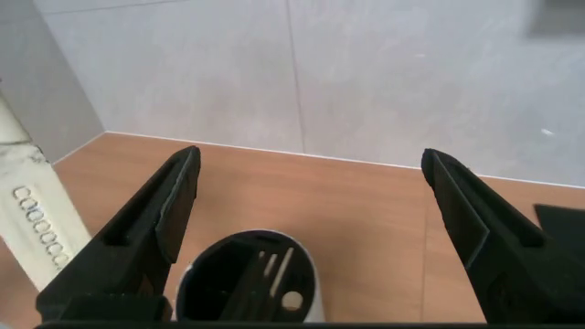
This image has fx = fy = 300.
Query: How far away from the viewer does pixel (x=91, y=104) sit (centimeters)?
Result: 101.6 centimeters
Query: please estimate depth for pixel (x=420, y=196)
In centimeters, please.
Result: 66.0 centimeters
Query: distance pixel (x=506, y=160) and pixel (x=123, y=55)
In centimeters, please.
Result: 102.9 centimeters
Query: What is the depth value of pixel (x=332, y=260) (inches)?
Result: 22.3 inches
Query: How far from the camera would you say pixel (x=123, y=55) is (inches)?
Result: 33.9 inches
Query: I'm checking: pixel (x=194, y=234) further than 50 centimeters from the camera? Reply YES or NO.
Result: YES
